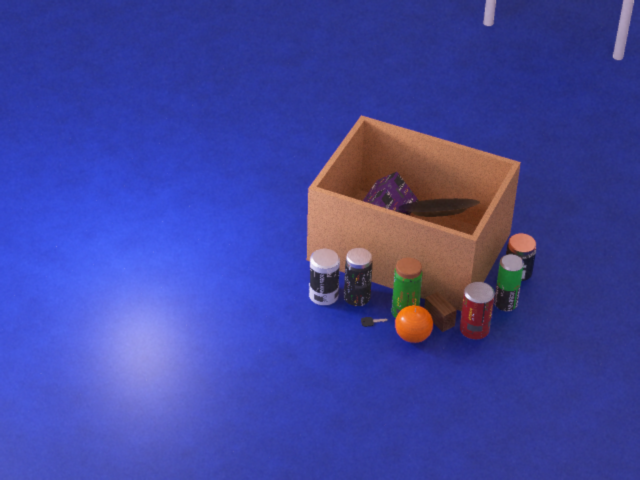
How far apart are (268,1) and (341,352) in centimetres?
140.1

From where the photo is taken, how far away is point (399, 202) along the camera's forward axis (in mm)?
3490

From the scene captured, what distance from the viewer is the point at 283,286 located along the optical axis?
3.426 m

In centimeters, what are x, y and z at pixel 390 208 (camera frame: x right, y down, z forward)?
(16.4, -7.3, 346.0)

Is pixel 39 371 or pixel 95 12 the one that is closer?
pixel 39 371

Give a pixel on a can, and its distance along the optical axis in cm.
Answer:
(477, 310), 324.7 cm

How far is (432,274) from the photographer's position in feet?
10.978

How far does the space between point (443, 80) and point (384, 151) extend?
544 mm

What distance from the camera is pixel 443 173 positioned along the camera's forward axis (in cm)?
353.4

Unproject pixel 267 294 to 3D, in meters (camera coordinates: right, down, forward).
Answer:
(-0.120, 0.124, 3.405)

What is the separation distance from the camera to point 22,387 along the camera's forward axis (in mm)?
3178

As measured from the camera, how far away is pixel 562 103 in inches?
156.26

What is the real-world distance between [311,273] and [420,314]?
0.265 meters

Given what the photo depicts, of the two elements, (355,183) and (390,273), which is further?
(355,183)

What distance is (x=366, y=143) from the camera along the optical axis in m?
3.578

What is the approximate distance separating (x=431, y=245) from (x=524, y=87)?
894 millimetres

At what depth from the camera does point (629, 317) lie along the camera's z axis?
337.7 centimetres

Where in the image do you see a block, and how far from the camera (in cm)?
(440, 311), 330.4 cm

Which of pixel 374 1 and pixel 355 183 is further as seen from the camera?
pixel 374 1
